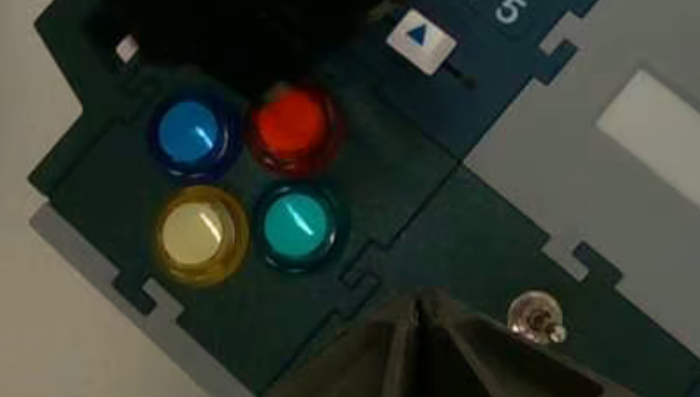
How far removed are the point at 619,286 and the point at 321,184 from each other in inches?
3.92

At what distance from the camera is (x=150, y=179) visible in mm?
252

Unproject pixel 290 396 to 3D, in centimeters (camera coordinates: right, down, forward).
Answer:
(-0.7, 2.4, 9.3)

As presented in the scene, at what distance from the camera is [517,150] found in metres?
0.24

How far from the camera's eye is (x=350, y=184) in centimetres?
24.4

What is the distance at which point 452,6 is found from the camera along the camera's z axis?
0.25 m

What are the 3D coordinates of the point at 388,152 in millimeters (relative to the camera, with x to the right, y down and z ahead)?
(13, -15, 244)

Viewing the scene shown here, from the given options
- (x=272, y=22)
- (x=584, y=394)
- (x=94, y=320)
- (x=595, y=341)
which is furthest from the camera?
(x=94, y=320)

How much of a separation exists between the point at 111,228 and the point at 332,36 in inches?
5.82

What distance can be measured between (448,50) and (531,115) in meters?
0.03

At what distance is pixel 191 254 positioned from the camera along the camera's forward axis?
24.0 centimetres

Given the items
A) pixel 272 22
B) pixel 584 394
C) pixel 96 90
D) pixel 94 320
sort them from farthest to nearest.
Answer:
pixel 94 320 > pixel 96 90 > pixel 272 22 > pixel 584 394

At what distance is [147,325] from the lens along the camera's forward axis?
0.25 meters

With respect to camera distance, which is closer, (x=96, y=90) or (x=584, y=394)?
(x=584, y=394)

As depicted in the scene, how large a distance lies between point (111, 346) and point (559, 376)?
275mm

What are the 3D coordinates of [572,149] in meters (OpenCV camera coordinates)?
(0.071, -0.016, 0.238)

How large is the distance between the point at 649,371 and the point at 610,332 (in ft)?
0.05

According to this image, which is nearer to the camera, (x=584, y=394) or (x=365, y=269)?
(x=584, y=394)

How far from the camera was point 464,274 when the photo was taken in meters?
0.24

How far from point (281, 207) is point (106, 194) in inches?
2.44

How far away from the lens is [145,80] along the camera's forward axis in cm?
25.6

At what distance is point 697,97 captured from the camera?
23.5 centimetres
